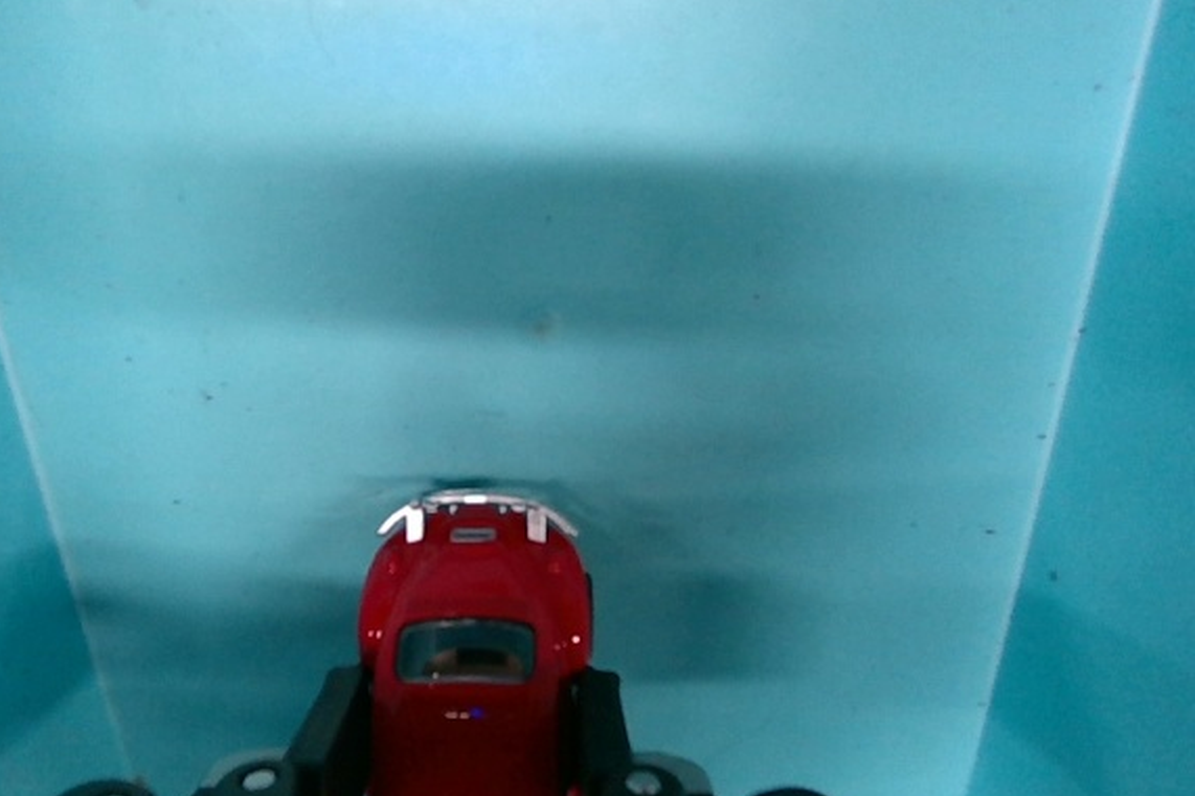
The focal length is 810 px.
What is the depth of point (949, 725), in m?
0.201
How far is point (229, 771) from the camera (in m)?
0.120
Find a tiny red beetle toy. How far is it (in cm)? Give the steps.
Position in the image: (471, 725)
Edge pixels: (373, 710), (570, 710)
Size in the image = 570 - 373 = 197 px
Physical size: about 3.5 cm
Distance from the camera = focal length * physical size / size in the image = 810 * 3.5 / 197 = 14.4 cm
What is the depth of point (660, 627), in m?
0.191
